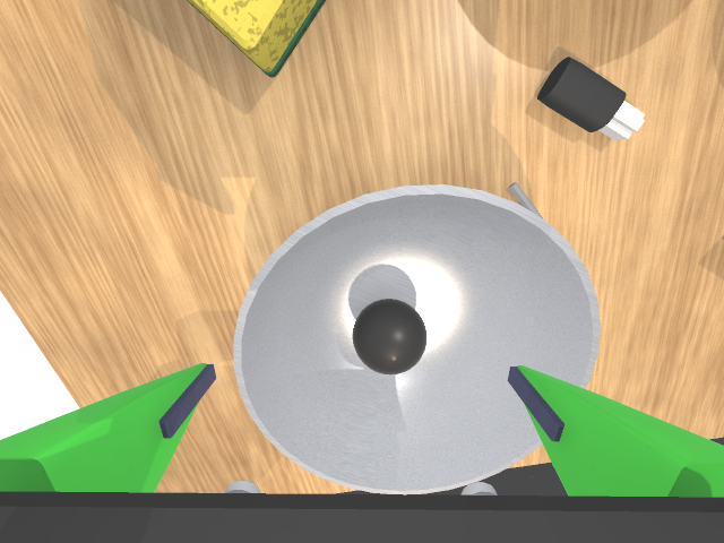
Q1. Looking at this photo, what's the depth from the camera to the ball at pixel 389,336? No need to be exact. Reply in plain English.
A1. Estimated at 127 millimetres.

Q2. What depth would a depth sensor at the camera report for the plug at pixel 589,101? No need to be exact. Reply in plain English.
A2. The plug at pixel 589,101 sits about 121 millimetres away.

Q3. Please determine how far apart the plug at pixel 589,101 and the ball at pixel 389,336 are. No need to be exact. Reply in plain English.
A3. 140 millimetres

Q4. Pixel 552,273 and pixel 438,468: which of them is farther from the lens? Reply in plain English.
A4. My answer is pixel 438,468.

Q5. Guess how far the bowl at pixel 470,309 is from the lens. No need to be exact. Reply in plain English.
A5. The bowl at pixel 470,309 sits about 160 millimetres away.

